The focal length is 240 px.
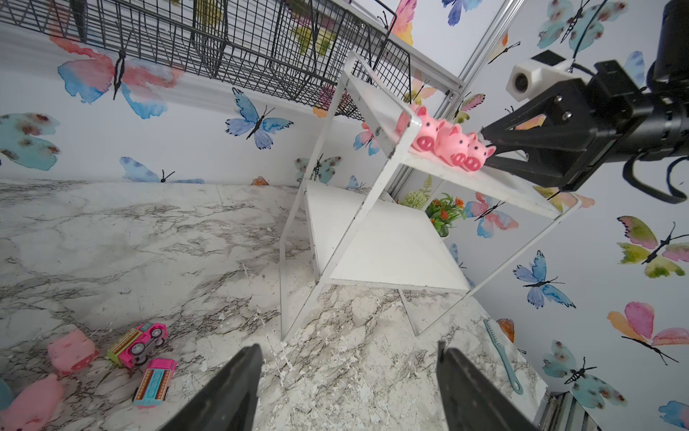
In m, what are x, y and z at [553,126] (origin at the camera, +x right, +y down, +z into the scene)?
(0.166, -0.071, 0.195)

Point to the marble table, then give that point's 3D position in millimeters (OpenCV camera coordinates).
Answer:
[149,242], at (-325, 36, 394)

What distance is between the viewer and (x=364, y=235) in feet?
1.29

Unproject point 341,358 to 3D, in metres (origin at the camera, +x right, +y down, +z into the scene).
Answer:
(-0.011, 0.220, 0.409)

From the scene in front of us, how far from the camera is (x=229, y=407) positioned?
7.7 centimetres

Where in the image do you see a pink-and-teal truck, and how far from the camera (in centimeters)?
(154, 381), 26.4 centimeters

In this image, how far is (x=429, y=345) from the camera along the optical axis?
514mm

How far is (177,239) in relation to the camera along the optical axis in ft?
1.38

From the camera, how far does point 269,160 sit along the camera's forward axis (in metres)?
0.59

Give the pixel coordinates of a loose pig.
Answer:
(71, 350)

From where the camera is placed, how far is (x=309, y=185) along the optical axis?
1.368ft

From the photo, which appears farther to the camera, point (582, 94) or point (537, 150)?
point (537, 150)

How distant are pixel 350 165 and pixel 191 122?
1.404 ft

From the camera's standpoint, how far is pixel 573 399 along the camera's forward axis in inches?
23.60

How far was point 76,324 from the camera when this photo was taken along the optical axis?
29.2 centimetres

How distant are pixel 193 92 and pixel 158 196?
0.20 m

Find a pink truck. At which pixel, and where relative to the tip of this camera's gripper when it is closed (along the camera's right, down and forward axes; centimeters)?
[137,343], offset (-24.9, 8.6, 18.9)

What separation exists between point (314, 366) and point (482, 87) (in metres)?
0.78

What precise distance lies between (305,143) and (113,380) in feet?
1.68

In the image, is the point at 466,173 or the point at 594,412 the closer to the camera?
the point at 466,173
